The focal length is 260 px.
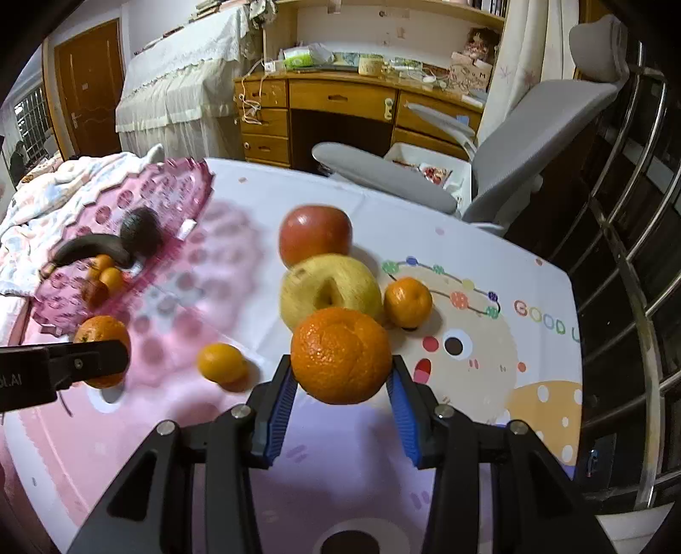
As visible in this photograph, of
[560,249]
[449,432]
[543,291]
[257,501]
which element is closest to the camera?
[449,432]

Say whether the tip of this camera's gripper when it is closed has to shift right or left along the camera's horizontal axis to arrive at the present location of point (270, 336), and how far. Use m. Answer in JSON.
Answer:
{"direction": "left", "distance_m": 0.060}

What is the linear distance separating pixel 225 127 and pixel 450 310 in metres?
1.492

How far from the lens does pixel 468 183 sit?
0.586 m

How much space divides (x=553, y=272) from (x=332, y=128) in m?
1.447

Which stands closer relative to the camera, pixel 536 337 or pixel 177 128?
pixel 536 337

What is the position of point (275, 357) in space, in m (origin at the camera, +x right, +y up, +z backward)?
(-0.053, -0.051, -0.198)

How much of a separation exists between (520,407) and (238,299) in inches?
10.85

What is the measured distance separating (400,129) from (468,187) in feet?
1.530

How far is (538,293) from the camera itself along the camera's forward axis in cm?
25.0

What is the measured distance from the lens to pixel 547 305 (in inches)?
9.46

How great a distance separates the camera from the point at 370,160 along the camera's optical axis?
354mm

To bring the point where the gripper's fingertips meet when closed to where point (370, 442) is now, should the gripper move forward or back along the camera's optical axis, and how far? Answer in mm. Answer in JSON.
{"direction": "forward", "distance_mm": 33}

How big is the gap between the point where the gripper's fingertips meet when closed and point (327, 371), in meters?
0.035

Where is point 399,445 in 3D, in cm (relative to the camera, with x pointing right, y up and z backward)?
(4.1, -10.9, -16.1)

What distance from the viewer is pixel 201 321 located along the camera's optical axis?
0.696 feet

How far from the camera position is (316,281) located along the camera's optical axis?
0.567 feet

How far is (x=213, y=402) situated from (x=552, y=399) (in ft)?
0.994

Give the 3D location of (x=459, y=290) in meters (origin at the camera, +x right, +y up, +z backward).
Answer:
(0.118, 0.003, -0.245)

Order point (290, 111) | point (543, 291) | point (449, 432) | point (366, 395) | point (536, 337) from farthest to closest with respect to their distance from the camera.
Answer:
point (290, 111) > point (543, 291) > point (536, 337) > point (366, 395) > point (449, 432)

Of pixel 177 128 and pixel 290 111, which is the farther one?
pixel 177 128

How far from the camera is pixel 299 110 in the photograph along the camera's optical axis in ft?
3.318

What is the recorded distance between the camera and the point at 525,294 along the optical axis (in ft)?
0.812

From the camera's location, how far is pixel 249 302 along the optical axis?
227 millimetres

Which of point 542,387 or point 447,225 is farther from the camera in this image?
point 447,225

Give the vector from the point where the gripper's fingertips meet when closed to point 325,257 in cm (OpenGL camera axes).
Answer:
(-1.3, 6.2, -5.5)

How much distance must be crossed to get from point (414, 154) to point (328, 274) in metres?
0.727
